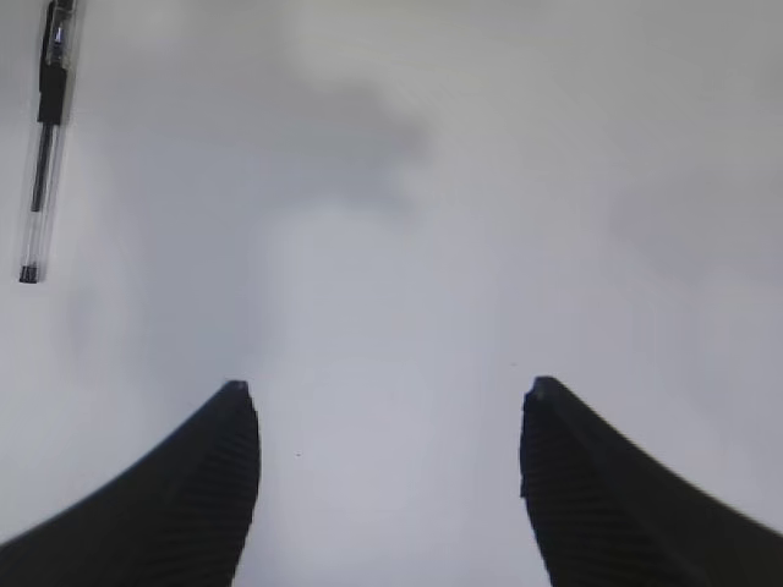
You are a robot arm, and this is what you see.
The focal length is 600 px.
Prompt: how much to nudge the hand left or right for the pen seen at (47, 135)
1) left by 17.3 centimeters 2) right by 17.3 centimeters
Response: 1) left by 17.3 centimeters

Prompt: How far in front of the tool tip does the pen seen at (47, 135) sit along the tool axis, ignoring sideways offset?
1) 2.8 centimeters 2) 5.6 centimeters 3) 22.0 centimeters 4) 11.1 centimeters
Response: 3) 22.0 centimeters

